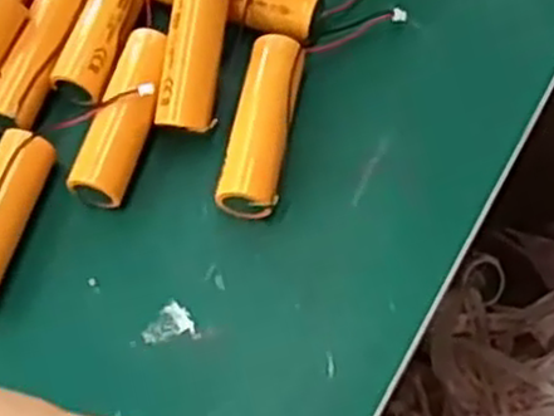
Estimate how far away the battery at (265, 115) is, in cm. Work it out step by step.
Edges: (286, 36), (240, 219)
Real size ≈ 7.4 cm
Apparent size = √((286 − 240)² + (219 − 36)²) = 189 px
Focal length ≈ 900 px
Distance from the camera = focal length × real size / apparent size = 900 × 7.4 / 189 = 35.2 cm
